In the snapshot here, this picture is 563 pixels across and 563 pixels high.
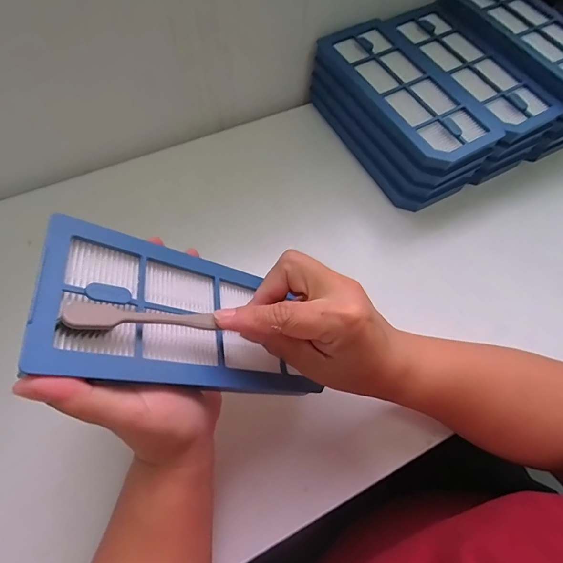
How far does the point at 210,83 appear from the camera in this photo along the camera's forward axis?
1.315 ft

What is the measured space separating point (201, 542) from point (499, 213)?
0.71 m

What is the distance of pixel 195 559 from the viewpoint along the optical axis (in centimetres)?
21.7

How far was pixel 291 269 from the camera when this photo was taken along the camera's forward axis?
215 millimetres

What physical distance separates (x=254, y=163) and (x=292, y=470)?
1.395ft

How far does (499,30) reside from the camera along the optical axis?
15.93 inches

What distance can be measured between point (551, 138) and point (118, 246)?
1.539ft

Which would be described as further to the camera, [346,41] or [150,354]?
[346,41]

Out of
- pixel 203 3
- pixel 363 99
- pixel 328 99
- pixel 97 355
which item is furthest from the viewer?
pixel 328 99

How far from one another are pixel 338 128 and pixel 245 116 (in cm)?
11.6

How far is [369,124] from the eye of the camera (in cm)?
39.5

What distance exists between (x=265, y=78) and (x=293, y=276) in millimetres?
313

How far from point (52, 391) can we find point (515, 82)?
50.2 centimetres

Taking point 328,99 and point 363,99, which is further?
point 328,99

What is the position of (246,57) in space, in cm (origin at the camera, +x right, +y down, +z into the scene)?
(-3.7, -24.0, 39.3)

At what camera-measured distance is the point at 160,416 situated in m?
0.19

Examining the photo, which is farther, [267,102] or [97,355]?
[267,102]

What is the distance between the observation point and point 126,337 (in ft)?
0.65

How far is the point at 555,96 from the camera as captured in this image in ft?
1.25

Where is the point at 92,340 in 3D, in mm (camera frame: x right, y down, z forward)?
(-95, 30, 185)

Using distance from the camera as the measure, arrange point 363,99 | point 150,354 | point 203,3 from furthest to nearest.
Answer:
point 363,99, point 203,3, point 150,354

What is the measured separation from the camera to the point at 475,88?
41.1 centimetres

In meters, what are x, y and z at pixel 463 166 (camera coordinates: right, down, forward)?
(0.185, -0.118, 0.375)
